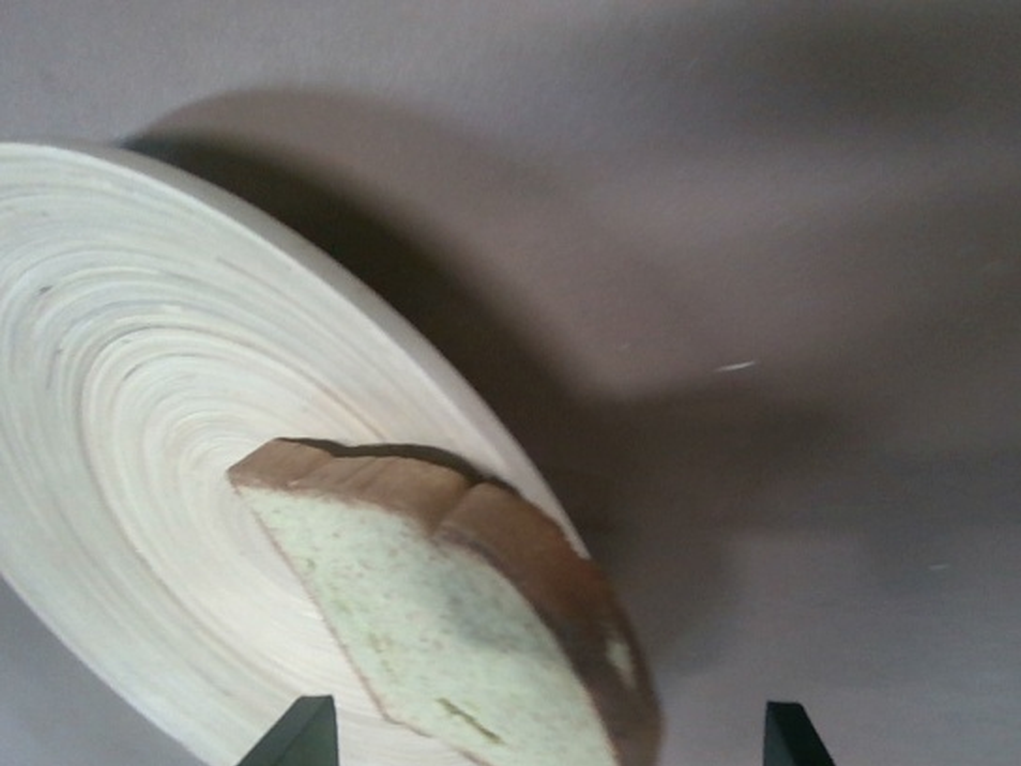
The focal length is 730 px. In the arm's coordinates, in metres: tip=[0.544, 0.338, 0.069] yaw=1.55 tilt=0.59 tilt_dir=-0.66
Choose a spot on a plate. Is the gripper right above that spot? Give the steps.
Plate: pixel (177, 333)
Going straight down, the gripper lands at: (580, 673)
Gap right in the picture: about -0.152 m
Gap up in the picture: about 0.049 m
Picture right, in the arm's axes = (cos(yaw), sin(yaw)) = (cos(1.55), sin(1.55)) = (0.021, 1.000)
Picture up, in the arm's axes = (-sin(yaw), cos(yaw)) = (-1.000, 0.021)
Move = gap right * picture right + gap up * picture up = -0.152 * (0.021, 1.000) + 0.049 * (-1.000, 0.021) = (-0.052, -0.151) m
Goal = tip + move = (0.544, 0.338) + (-0.052, -0.151) = (0.492, 0.187) m
Distance to move = sqrt((-0.052)^2 + (-0.151)^2) = 0.160 m
Lined up (within 0.02 m)? 0.160 >= 0.02, so no
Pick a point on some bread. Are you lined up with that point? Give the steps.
Bread: pixel (485, 637)
Going straight down, the gripper lands at: (580, 673)
Gap right in the picture: about -0.029 m
Gap up in the picture: about -0.003 m
Picture right, in the arm's axes = (cos(yaw), sin(yaw)) = (cos(1.55), sin(1.55)) = (0.021, 1.000)
Picture up, in the arm's axes = (-sin(yaw), cos(yaw)) = (-1.000, 0.021)
Move = gap right * picture right + gap up * picture up = -0.029 * (0.021, 1.000) + (-0.003) * (-1.000, 0.021) = (0.002, -0.029) m
Goal = tip + move = (0.544, 0.338) + (0.002, -0.029) = (0.546, 0.309) m
Distance to move = sqrt(0.002^2 + (-0.029)^2) = 0.029 m
Lined up (within 0.02 m)? 0.029 >= 0.02, so no
